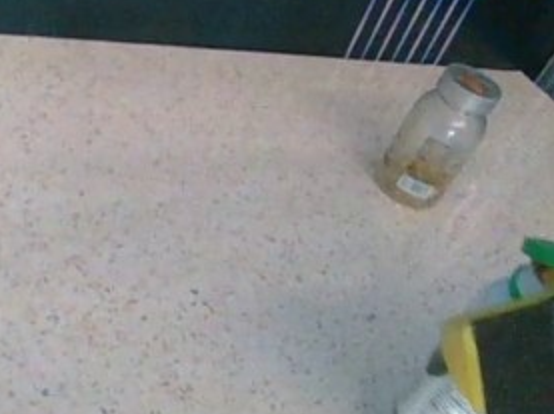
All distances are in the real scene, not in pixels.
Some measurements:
- What's the distance between pixel (509, 29) and pixel (217, 59)?
- About 12.8in apart.
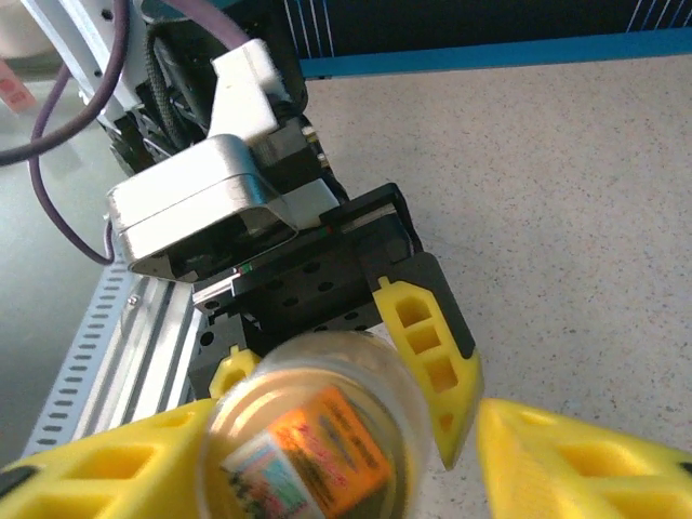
- What's the distance between pixel (279, 180) and pixel (393, 38)?
- About 23.9in apart.
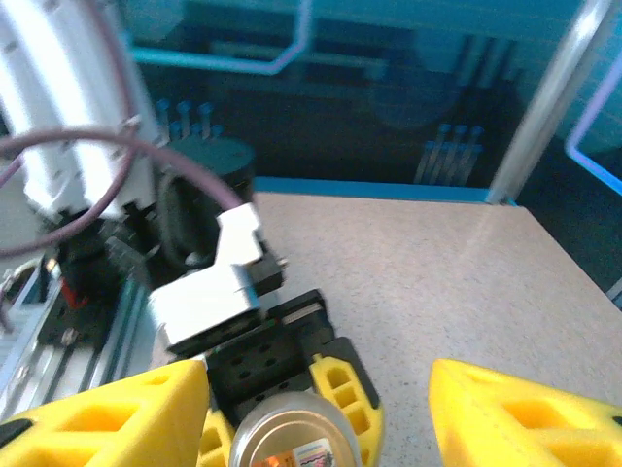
- What's the distance between pixel (229, 258) and pixel (370, 212)?
- About 22.4in apart.
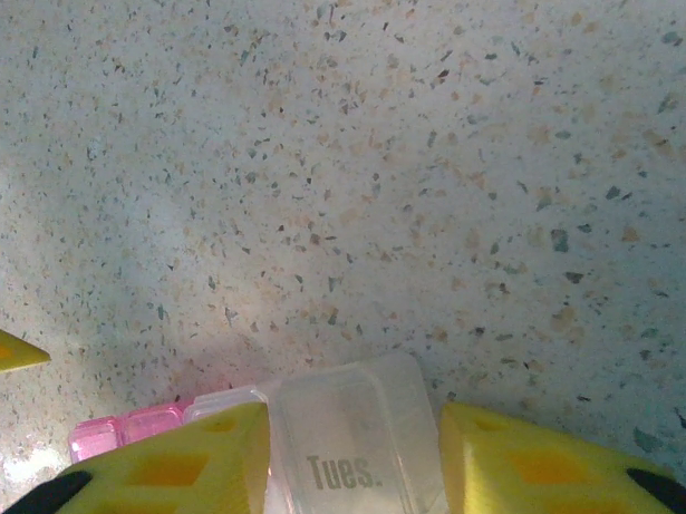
- What's the distance between pixel (414, 504) and pixel (685, 74)?
- About 3.9in apart.
